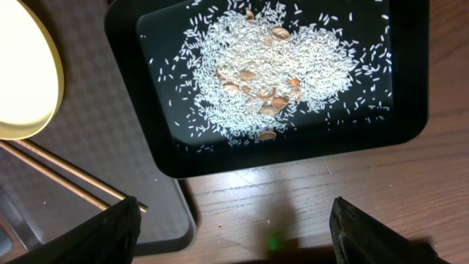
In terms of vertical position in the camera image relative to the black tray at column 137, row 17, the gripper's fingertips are further down.
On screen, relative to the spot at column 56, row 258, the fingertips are higher.
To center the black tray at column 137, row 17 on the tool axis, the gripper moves 101 millimetres left and 76 millimetres up.
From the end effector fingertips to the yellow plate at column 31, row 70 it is 330 millimetres.
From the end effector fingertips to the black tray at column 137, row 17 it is 238 millimetres.
